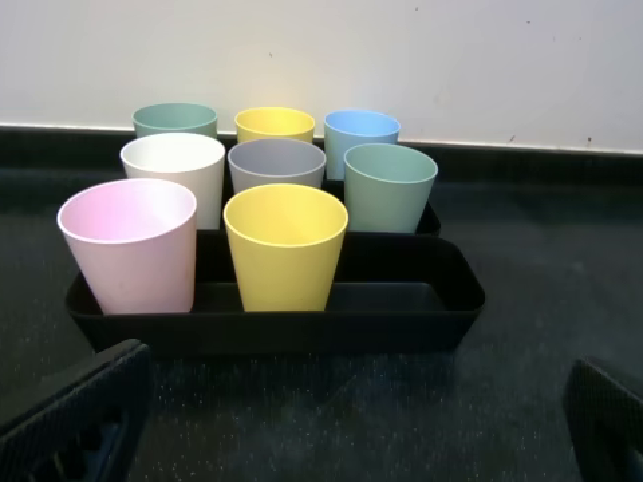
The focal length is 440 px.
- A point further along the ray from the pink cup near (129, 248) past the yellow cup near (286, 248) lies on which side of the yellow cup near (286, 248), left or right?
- right
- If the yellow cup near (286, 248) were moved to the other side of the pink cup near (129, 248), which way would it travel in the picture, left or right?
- left
